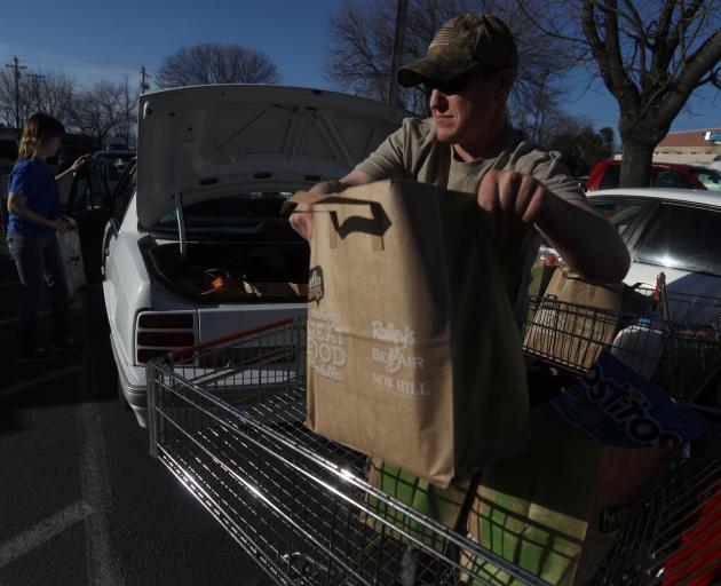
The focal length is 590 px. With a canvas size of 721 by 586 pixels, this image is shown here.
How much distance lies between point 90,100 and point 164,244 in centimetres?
6843

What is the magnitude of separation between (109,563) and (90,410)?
1719 millimetres

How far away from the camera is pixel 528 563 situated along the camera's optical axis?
1.31 meters

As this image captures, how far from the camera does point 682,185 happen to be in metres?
11.6

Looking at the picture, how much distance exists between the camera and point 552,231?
119 cm

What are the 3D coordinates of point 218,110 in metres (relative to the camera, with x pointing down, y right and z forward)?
(-1.15, -0.90, 3.72)

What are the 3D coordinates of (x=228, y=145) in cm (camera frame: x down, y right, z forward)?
(-99, -89, 398)

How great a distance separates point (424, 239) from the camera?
3.50 feet

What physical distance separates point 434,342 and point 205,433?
4.30 ft

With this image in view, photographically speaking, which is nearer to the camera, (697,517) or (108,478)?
(697,517)

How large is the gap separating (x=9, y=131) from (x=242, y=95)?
1511 inches

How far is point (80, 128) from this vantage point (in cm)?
6353

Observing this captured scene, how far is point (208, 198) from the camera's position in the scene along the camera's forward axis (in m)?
4.16

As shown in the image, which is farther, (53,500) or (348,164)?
(348,164)

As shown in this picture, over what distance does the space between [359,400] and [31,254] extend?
4.41m

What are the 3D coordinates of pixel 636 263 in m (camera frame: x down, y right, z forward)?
(-0.21, 1.99, 4.25)

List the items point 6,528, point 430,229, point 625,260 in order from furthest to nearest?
point 6,528
point 625,260
point 430,229

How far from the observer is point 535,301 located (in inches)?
104

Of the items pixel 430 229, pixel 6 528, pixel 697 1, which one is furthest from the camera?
pixel 697 1

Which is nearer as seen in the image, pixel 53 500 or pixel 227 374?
pixel 227 374

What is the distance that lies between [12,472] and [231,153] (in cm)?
233

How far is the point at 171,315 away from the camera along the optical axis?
287 centimetres

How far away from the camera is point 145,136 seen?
359 centimetres
